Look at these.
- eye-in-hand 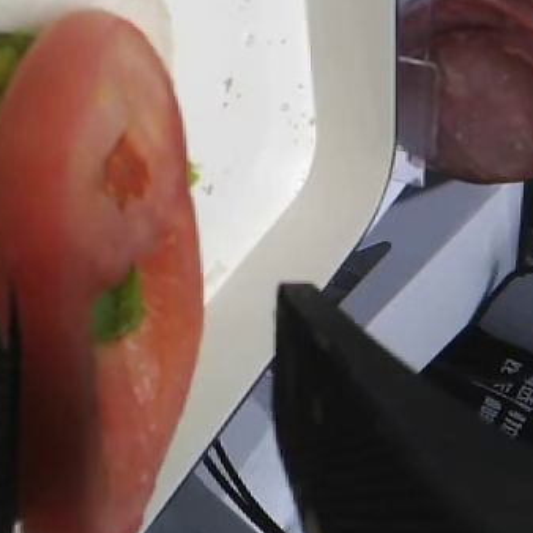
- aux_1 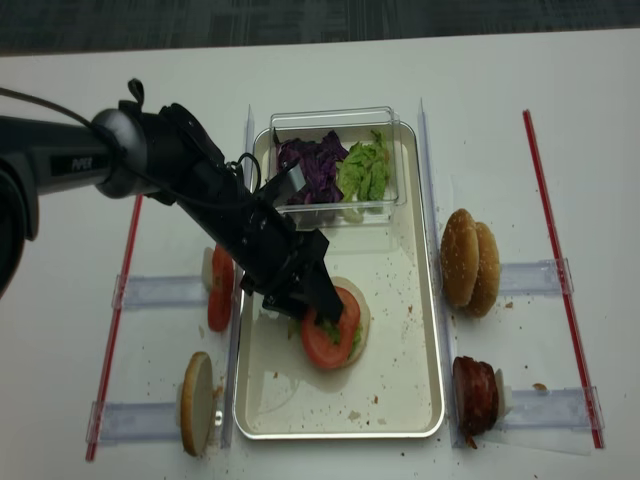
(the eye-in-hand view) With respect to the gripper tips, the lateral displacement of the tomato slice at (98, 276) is 1 centimeter to the left.
